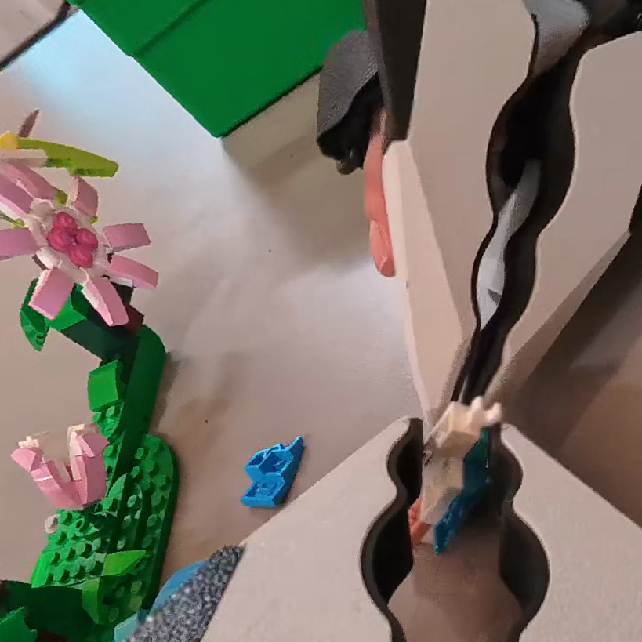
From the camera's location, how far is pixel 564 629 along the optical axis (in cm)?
6.9

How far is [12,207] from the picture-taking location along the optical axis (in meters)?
0.251

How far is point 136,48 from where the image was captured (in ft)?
1.158

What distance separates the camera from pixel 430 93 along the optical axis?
0.148 meters

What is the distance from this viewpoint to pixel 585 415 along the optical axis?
15.4 centimetres

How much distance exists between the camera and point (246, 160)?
14.14 inches

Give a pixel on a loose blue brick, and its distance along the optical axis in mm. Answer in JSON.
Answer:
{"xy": [271, 473], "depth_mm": 209}

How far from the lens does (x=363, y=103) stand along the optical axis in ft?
0.690

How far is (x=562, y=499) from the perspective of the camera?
96 mm

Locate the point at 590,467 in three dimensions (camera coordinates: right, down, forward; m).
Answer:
(0.068, 0.036, 0.144)
